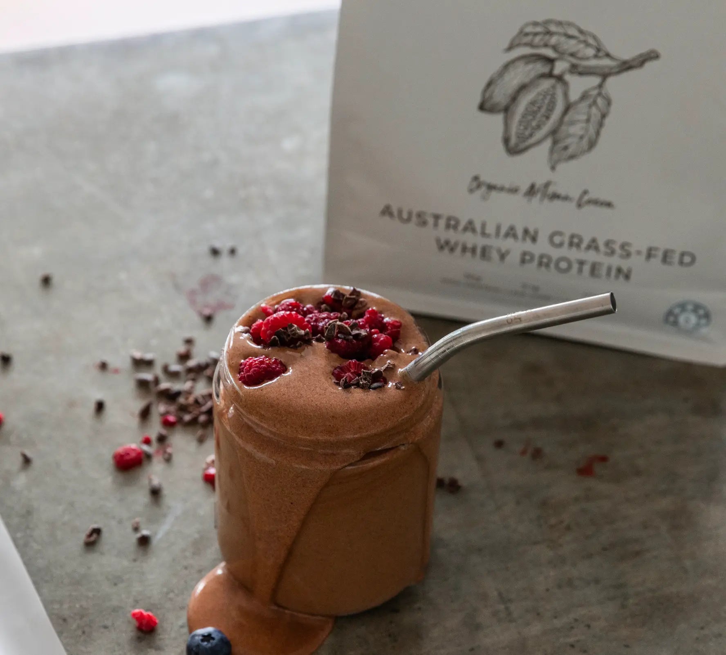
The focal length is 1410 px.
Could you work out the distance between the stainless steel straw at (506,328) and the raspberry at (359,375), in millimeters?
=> The distance is about 62 millimeters.
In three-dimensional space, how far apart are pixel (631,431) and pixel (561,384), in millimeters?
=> They're about 46 millimeters apart.
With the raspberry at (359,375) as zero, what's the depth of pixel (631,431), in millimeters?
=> Roughly 139 millimeters farther from the camera.
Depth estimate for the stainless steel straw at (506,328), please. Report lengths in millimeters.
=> Roughly 503 millimeters from the viewpoint.
